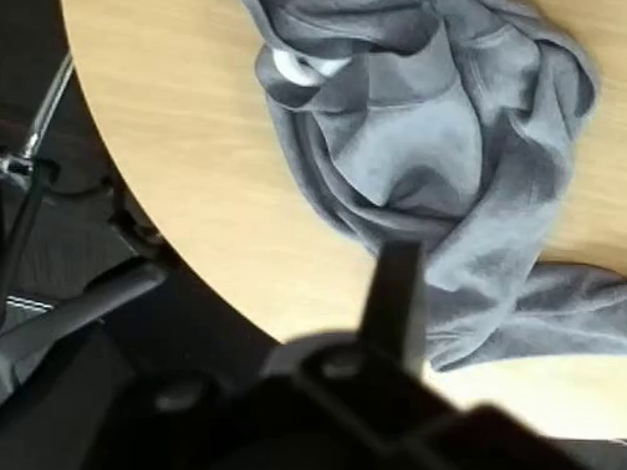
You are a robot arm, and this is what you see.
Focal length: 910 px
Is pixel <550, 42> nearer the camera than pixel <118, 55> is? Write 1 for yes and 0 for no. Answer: 1
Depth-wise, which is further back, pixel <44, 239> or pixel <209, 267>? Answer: Pixel <44, 239>.
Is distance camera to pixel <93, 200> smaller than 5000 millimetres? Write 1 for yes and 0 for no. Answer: 1
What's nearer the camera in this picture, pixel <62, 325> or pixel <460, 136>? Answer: Pixel <460, 136>.
